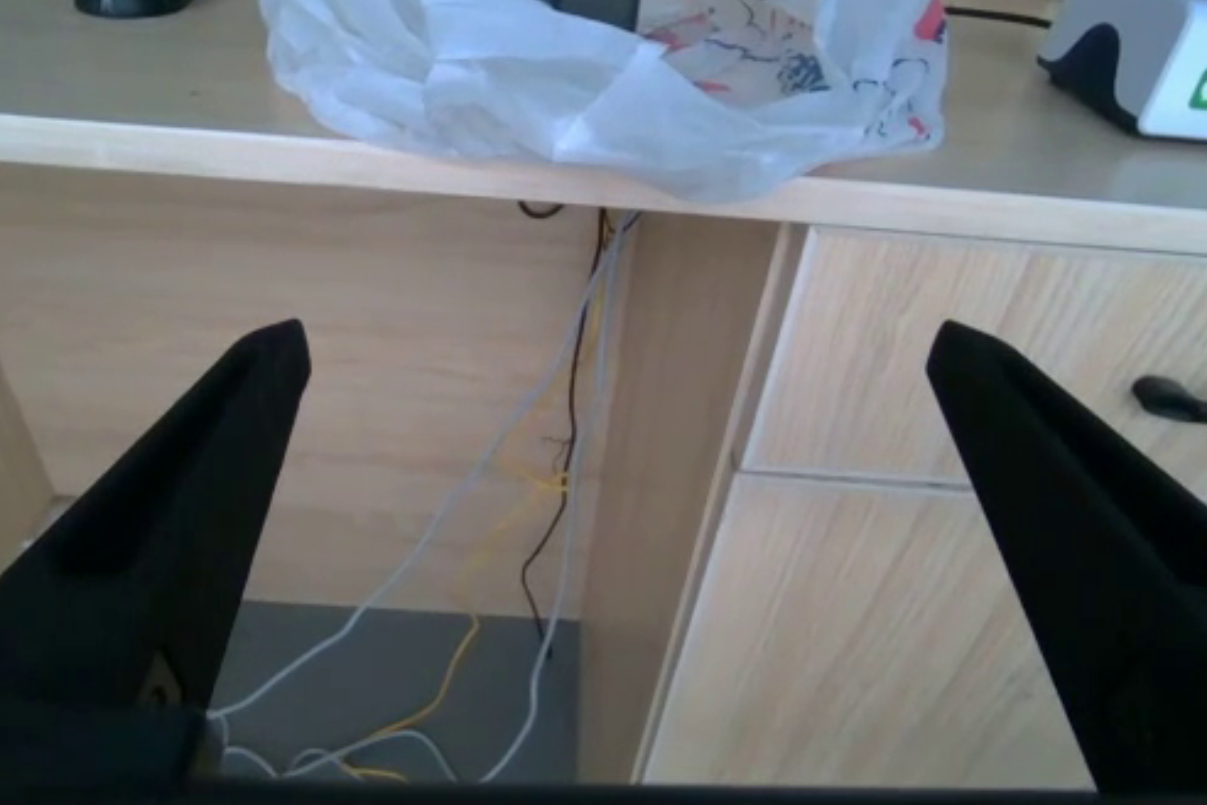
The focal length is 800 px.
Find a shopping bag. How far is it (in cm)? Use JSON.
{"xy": [594, 57], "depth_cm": 20.0}
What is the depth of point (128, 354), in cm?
93.9
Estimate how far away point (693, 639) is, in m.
0.48
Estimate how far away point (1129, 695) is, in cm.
8.2
